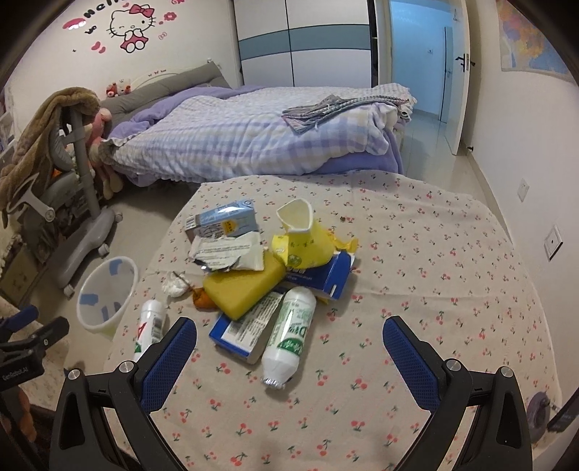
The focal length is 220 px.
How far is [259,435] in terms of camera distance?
16.8cm

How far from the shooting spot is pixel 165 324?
264mm

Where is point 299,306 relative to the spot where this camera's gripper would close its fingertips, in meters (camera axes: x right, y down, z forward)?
(0.008, 0.018, 0.107)

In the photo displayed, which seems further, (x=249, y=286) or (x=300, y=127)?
(x=300, y=127)

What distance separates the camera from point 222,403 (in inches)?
7.65

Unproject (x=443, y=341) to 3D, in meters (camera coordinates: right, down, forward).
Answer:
(0.191, 0.109, 0.218)

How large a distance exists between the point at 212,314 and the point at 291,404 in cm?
15.2

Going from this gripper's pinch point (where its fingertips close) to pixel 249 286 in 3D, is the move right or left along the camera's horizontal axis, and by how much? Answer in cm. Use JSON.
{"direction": "left", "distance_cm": 4.6}

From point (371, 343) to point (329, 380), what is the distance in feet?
0.213

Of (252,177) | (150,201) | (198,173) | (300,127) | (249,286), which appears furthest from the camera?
(150,201)

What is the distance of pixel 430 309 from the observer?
0.249 meters

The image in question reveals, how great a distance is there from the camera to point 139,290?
1.056ft

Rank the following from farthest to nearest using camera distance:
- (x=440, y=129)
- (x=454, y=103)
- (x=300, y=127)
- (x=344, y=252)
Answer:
(x=440, y=129), (x=454, y=103), (x=300, y=127), (x=344, y=252)

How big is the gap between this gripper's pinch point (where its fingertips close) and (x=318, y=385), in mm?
128

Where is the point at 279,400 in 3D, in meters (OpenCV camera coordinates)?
(-0.012, 0.150, 0.197)

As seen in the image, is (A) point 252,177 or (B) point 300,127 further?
(A) point 252,177

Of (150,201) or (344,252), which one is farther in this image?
(150,201)

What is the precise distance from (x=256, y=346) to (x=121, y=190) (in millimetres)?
1735

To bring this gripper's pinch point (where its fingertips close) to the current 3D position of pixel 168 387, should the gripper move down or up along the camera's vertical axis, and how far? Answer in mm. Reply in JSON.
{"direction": "down", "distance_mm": 18}

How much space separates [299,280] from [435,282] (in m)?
0.203

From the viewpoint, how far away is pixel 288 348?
0.673 feet

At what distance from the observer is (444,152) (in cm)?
153.0

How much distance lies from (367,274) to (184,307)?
0.260 metres

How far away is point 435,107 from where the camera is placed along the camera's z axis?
249.4 cm

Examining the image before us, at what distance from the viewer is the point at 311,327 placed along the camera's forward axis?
0.253 metres

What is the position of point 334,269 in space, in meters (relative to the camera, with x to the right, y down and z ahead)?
(0.050, 0.016, 0.259)

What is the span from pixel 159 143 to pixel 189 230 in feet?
2.478
